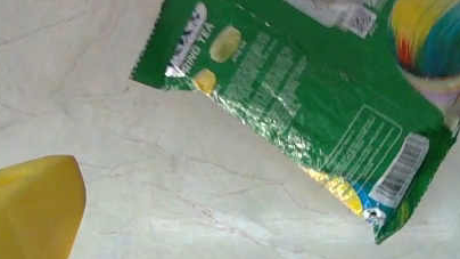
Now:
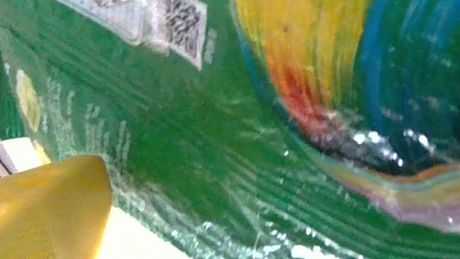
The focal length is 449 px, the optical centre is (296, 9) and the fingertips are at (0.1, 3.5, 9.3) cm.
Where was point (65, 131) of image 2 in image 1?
[257, 60]
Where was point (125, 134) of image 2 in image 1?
[304, 62]
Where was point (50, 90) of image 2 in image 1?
[260, 38]
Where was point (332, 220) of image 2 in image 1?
[399, 95]
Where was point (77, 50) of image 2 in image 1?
[290, 24]
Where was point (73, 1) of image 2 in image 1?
[295, 3]
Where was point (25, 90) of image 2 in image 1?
[227, 38]
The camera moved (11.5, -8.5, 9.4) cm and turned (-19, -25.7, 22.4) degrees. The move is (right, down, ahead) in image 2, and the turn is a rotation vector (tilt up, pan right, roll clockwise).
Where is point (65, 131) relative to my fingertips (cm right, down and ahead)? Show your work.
In image 1: (257, 60)
Lens distortion: small
With the camera's turn undone = (257, 60) rotated by (19, 25.7, -22.4) degrees = (457, -121)
Shift in x = 457 - 65 = 392 px
Pixels from centre = 457 - 296 = 161 px
Depth = (focal length * move right - pixels from centre * move ahead) / shift = (449 * 11.5 - 161 * 9.4) / 392 = (5163.5 - 1513.4) / 392 = 3650.1 / 392 = 9.3 cm
Right of the camera = (x - centre x) * depth / focal length = (65 - 296) * 9.3 / 449 = -4.8 cm
Down from the camera = (y - centre y) * depth / focal length = (131 - 9) * 9.3 / 449 = 2.5 cm
Offset = (right, down, depth) - fingertips = (-4.8, 2.5, 9.3) - (0.1, 3.5, 9.3) = (-4.9, -1.0, 0.0) cm
Between the fingers? maybe
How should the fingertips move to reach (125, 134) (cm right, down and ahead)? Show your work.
In image 1: (304, 62)
Lens distortion: small
With the camera's turn undone = (304, 62) rotated by (19, 25.7, -22.4) degrees = (512, -143)
Shift in x = 512 - 125 = 387 px
Pixels from centre = 512 - 296 = 216 px
Depth = (focal length * move right - pixels from centre * move ahead) / shift = (449 * 11.5 - 216 * 9.4) / 387 = (5163.5 - 2030.4) / 387 = 3133.1 / 387 = 8.1 cm
Right of the camera = (x - centre x) * depth / focal length = (125 - 296) * 8.1 / 449 = -3.1 cm
Down from the camera = (y - centre y) * depth / focal length = (134 - 9) * 8.1 / 449 = 2.3 cm
Offset = (right, down, depth) - fingertips = (-3.1, 2.3, 8.1) - (0.1, 3.5, 9.3) = (-3.2, -1.2, -1.2) cm
Between the fingers? maybe
